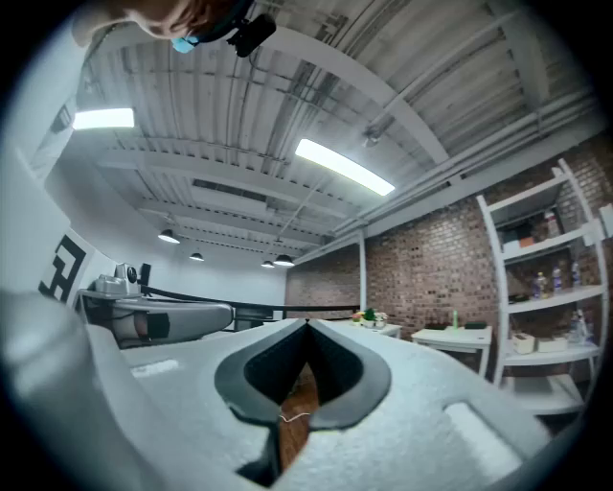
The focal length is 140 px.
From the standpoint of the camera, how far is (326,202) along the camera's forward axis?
259.4 cm

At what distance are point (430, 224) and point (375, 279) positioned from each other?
1.356 m

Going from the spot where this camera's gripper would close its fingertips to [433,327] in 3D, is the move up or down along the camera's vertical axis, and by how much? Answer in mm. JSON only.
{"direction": "down", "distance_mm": 1018}

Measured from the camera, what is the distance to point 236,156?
6.102 feet

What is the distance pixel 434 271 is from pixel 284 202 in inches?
114.69

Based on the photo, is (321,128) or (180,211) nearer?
(321,128)

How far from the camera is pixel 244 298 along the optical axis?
520.0 centimetres

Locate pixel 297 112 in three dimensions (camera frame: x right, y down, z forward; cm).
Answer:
(-12.3, -148.6, 125.0)

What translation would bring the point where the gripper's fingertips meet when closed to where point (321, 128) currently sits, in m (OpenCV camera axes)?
(0.159, -1.469, 1.333)

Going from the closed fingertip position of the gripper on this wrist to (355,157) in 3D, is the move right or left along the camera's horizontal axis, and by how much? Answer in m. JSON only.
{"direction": "right", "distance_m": 0.668}

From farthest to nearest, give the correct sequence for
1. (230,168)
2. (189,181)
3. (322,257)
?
(322,257), (189,181), (230,168)

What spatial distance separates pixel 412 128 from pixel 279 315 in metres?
8.113

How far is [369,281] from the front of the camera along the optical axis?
8.979 ft

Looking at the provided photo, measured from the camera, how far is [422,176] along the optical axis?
144.9cm

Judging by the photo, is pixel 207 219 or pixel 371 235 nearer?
pixel 371 235

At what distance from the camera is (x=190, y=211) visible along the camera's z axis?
313.7 cm

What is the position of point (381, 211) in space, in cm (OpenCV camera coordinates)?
(126.5, -63.3, 231.8)

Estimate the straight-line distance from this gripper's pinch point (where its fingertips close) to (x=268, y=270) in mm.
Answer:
5948

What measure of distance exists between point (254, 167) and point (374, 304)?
10.488ft

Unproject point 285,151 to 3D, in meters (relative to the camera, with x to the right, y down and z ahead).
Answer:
(-0.314, -1.342, 1.778)

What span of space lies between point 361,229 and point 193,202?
4.075m

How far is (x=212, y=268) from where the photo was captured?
4.944 m

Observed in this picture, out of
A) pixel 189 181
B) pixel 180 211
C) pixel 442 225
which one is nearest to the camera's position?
pixel 442 225

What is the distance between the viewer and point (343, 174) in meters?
1.395

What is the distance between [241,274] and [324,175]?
195.71 inches

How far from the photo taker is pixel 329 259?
426.4 cm

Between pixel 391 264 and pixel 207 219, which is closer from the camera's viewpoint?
pixel 391 264
